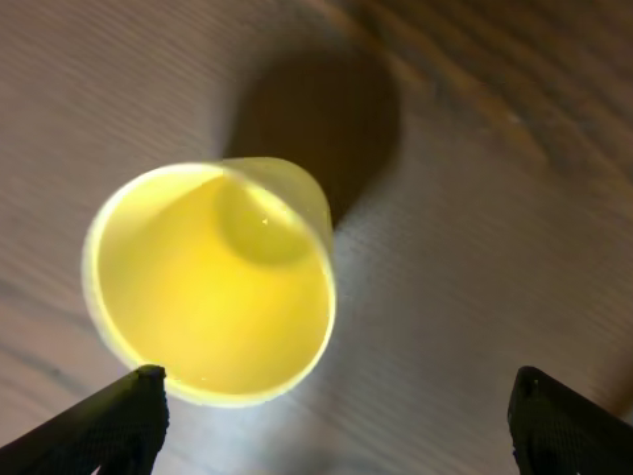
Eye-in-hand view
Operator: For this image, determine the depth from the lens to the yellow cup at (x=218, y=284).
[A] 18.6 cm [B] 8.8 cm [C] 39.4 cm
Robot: A
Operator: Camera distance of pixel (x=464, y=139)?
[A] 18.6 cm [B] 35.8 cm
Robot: A
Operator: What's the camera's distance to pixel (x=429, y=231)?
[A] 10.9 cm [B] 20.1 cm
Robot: B
